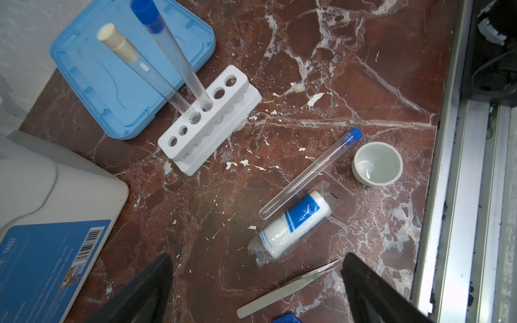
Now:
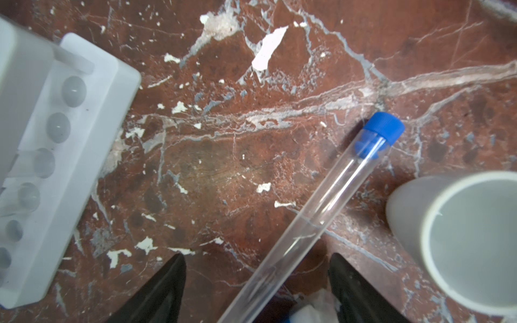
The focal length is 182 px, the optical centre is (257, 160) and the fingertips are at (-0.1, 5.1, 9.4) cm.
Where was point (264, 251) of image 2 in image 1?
[296, 175]
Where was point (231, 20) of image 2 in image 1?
[302, 86]
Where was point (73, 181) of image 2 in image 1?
[226, 129]
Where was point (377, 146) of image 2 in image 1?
[350, 139]
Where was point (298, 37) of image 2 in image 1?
[327, 97]
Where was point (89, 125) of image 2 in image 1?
[240, 110]
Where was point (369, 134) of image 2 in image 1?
[348, 133]
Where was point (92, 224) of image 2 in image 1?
[223, 149]
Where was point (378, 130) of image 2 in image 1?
[352, 133]
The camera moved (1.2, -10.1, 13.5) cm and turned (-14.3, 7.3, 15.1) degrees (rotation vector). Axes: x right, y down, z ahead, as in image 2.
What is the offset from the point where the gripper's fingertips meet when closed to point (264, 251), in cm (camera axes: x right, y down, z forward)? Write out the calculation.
In image 1: (296, 175)
Lens distortion: small
Without the rotation = (296, 175) rotated by (14.3, -7.3, -15.1) degrees = (269, 122)
Disparity in y = 122 − 251 = -129 px
Pixels from centre = 122 − 160 = -38 px
Depth = (focal length × move down − pixels from centre × move ahead) ÷ disparity = (182 × (-10.1) − (-38) × 13.5) ÷ (-129) = (-1838.2 − (-513)) ÷ (-129) = -1325.2 ÷ (-129) = 10.3 cm
Right of the camera ≈ 0.4 cm
Down from the camera ≈ 4.8 cm
From the fingertips = (right, down, depth) − fingertips = (0.4, 4.8, 10.3) − (-0.1, 5.1, 9.4) = (0.5, -0.3, 0.9) cm
Would the fingertips close on that exact spot? maybe
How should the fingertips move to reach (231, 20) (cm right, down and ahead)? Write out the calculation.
In image 1: (302, 86)
Lens distortion: small, but non-square pixels can throw off triangulation
Estimated depth ≈ 10.5 cm
Right of the camera ≈ -1.5 cm
Down from the camera ≈ -7.6 cm
From the fingertips = (right, down, depth) − fingertips = (-1.5, -7.6, 10.5) − (-0.1, 5.1, 9.4) = (-1.4, -12.7, 1.1) cm
Would the fingertips close on that exact spot? no
